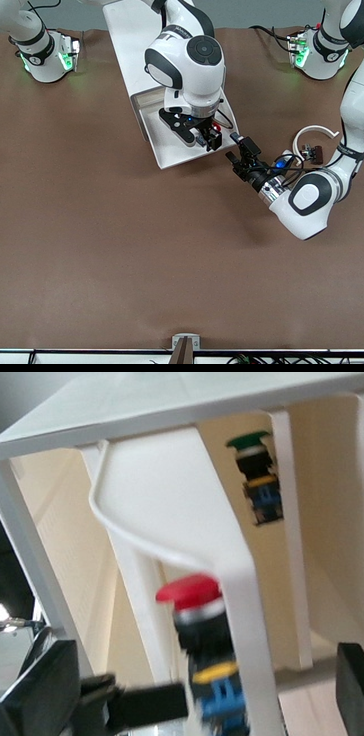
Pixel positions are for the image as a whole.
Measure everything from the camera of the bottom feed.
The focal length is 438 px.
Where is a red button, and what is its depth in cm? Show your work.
Pixel: (191, 593)
Edge pixels: (182, 577), (193, 609)
Size in the image = √((193 - 182)² + (609 - 577)²) = 34 px
Actual size ≈ 1.7 cm
Distance = focal length · actual size / size in the image = 438 · 1.7 / 34 = 21.9 cm
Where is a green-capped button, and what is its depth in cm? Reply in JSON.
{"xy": [248, 442], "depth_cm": 36.3}
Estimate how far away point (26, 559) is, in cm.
31.2
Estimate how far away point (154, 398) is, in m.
0.329
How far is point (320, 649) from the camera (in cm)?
43.3
